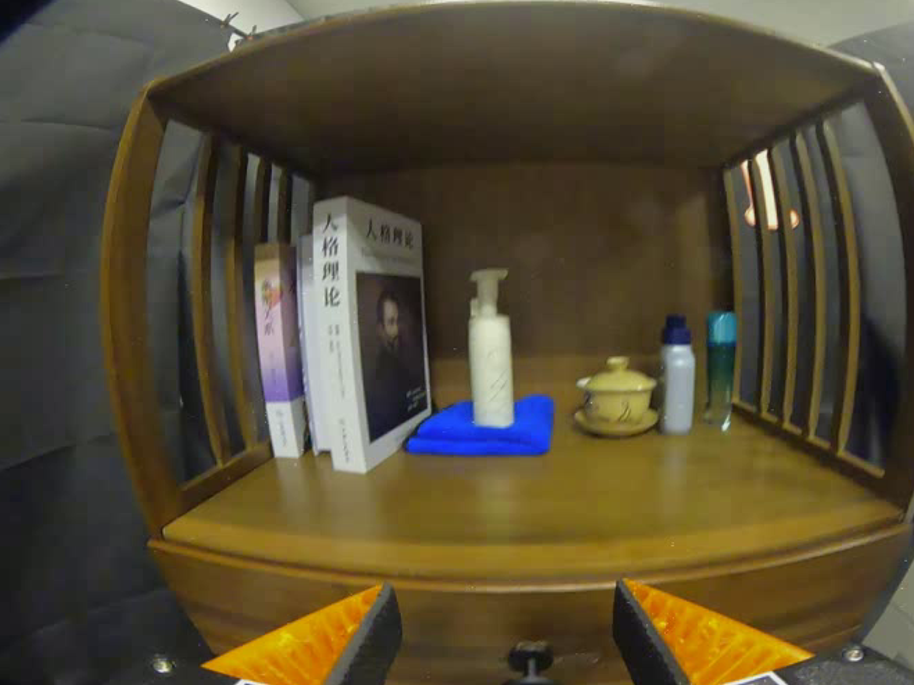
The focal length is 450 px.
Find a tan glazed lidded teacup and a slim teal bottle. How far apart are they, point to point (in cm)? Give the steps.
Tan glazed lidded teacup: pixel (617, 397), depth: about 43.8 cm
Slim teal bottle: pixel (720, 366), depth: about 46.1 cm
Offset across the image: about 13.4 cm
Depth offset = 46.1 - 43.8 = 2.3 cm
Distance = sqrt(offset across the image^2 + depth offset^2) = sqrt(13.4^2 + 2.3^2) = 13.6 cm
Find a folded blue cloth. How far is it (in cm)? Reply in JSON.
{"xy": [477, 440], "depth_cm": 42.9}
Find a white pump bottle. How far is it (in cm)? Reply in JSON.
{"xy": [491, 352], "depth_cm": 45.4}
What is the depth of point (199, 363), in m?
0.32
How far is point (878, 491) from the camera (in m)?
0.25
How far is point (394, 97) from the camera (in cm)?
29.6
